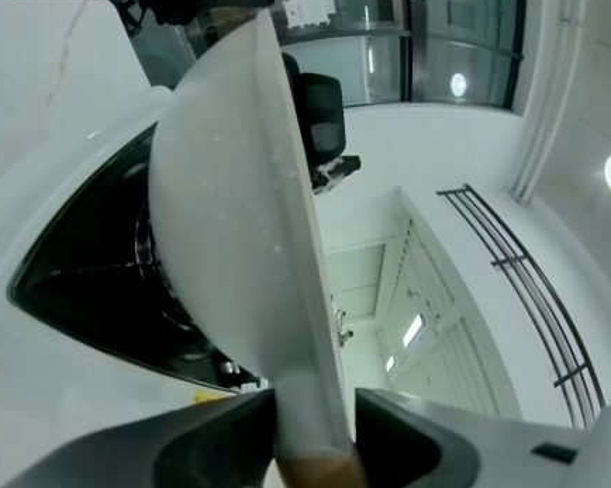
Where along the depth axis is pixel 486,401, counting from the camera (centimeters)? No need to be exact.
148 cm.
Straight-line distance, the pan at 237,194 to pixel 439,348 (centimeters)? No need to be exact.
362 cm.
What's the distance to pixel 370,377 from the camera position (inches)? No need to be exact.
197 in.
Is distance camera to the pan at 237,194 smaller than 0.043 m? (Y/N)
N.
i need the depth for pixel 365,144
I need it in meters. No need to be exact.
2.61 m.
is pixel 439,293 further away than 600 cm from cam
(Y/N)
N.
